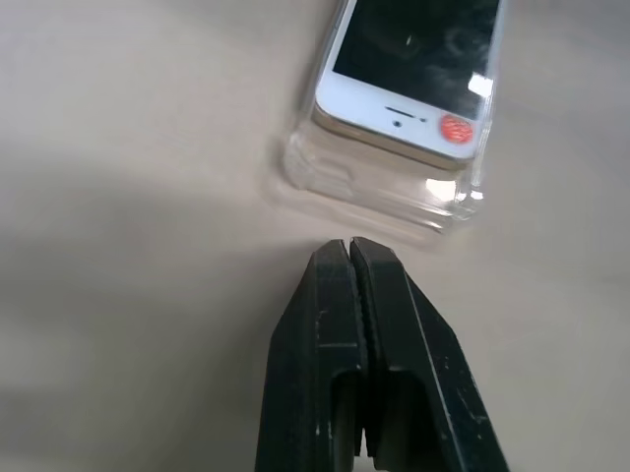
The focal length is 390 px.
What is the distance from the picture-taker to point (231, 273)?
0.326 feet

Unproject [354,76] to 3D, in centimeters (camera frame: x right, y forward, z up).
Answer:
(1.1, 11.1, 4.6)

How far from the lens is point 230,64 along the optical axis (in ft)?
0.379

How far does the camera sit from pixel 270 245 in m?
0.103

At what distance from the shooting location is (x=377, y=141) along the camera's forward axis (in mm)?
109

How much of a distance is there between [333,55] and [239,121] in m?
0.033

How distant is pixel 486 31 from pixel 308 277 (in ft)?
0.335

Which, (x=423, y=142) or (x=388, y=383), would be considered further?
(x=423, y=142)

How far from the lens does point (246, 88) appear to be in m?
0.114

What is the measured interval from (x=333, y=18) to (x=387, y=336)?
0.106 meters

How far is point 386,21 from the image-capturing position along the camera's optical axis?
0.386 ft

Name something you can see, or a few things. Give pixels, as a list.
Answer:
- clear plastic phone case (389, 188)

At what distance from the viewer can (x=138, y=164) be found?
104mm

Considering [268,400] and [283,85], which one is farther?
[283,85]

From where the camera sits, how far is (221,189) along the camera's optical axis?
105mm

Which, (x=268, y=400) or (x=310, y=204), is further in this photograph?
(x=310, y=204)

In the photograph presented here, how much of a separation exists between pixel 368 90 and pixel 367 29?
2.1 cm

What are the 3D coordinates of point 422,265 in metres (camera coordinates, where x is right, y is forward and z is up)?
(0.030, 0.107, -0.008)
